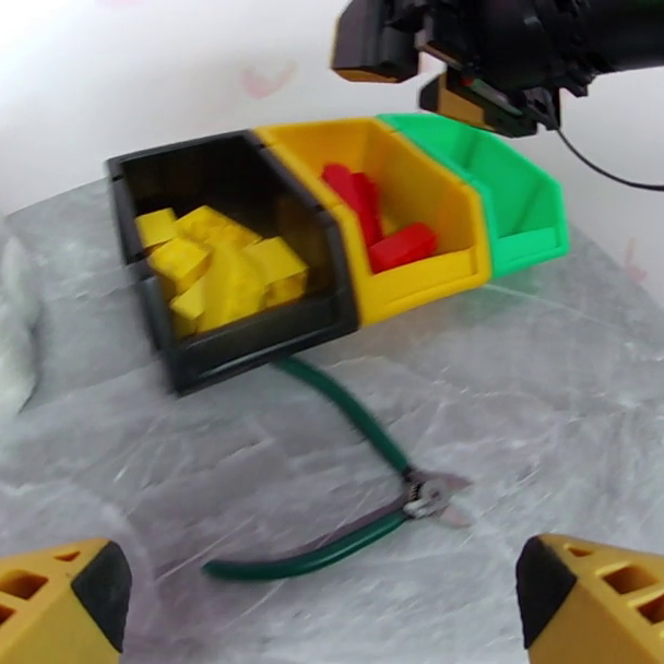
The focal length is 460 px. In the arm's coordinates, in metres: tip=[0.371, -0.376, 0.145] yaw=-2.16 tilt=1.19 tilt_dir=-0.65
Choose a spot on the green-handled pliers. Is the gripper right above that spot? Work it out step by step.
Green-handled pliers: at (427, 494)
Spot straight below the gripper: (291, 621)
Gap right in the image ≈ 0.072 m
Gap up in the image ≈ 0.069 m
Image right, in the arm's axes = (cos(yaw), sin(yaw)) = (cos(-2.16), sin(-2.16)) = (-0.556, -0.831)
Image up, in the arm's axes = (-sin(yaw), cos(yaw)) = (0.831, -0.556)
Move = gap right * image right + gap up * image up = 0.072 * (-0.556, -0.831) + 0.069 * (0.831, -0.556) = (0.017, -0.098) m
Target = tip + move = (0.371, -0.376) + (0.017, -0.098) = (0.388, -0.474) m
Length of the move = sqrt(0.017^2 + (-0.098)^2) = 0.099 m
Lined up (within 0.02 m)? 0.099 >= 0.02, so no
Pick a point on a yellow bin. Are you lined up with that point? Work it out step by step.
Yellow bin: at (418, 190)
Spot straight below the gripper: (291, 621)
Gap right in the image ≈ 0.087 m
Gap up in the image ≈ 0.302 m
Image right, in the arm's axes = (cos(yaw), sin(yaw)) = (cos(-2.16), sin(-2.16)) = (-0.556, -0.831)
Image up, in the arm's axes = (-sin(yaw), cos(yaw)) = (0.831, -0.556)
Move = gap right * image right + gap up * image up = 0.087 * (-0.556, -0.831) + 0.302 * (0.831, -0.556) = (0.203, -0.240) m
Target = tip + move = (0.371, -0.376) + (0.203, -0.240) = (0.574, -0.616) m
Length of the move = sqrt(0.203^2 + (-0.240)^2) = 0.314 m
Lined up (within 0.02 m)? 0.314 >= 0.02, so no
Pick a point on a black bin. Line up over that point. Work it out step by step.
Black bin: at (230, 174)
Spot straight below the gripper: (291, 621)
Gap right in the image ≈ -0.066 m
Gap up in the image ≈ 0.304 m
Image right, in the arm's axes = (cos(yaw), sin(yaw)) = (cos(-2.16), sin(-2.16)) = (-0.556, -0.831)
Image up, in the arm's axes = (-sin(yaw), cos(yaw)) = (0.831, -0.556)
Move = gap right * image right + gap up * image up = -0.066 * (-0.556, -0.831) + 0.304 * (0.831, -0.556) = (0.289, -0.114) m
Target = tip + move = (0.371, -0.376) + (0.289, -0.114) = (0.660, -0.490) m
Length of the move = sqrt(0.289^2 + (-0.114)^2) = 0.311 m
Lined up before the move (within 0.02 m)? 0.311 >= 0.02, so no
